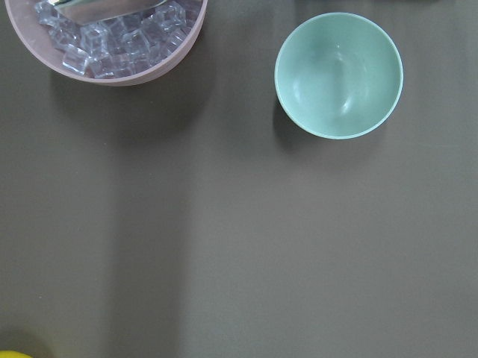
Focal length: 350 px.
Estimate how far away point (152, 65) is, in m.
0.372
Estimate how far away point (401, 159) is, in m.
0.421
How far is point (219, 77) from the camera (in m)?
0.425
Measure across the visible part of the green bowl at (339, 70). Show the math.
Actual size ≈ 13.5 cm
Opposite edges: (275, 75), (402, 75)
Size in the image = 402 − 275 = 127 px
